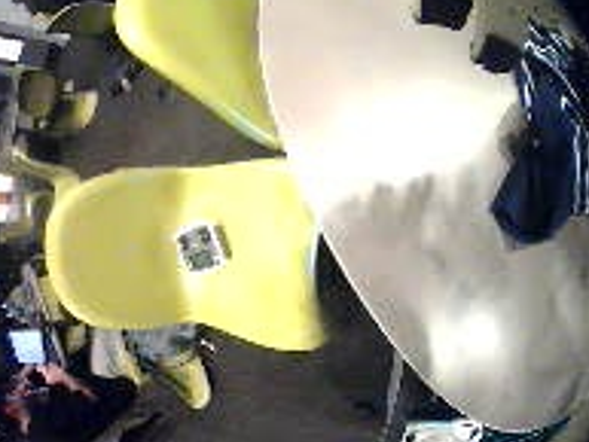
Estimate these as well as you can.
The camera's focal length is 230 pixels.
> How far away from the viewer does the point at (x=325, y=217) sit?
About 0.22 metres.
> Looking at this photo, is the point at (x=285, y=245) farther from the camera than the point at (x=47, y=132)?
No.
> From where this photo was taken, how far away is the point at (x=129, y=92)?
About 1.38 metres.
